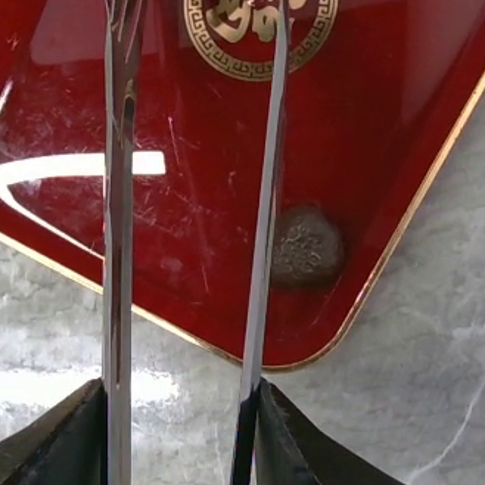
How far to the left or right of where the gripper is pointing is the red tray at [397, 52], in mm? 75 mm to the right, approximately.
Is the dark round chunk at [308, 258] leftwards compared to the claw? no
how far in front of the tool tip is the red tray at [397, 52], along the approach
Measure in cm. Roughly 12.4 cm ahead of the tips.
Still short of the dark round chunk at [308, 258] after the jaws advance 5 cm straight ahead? yes
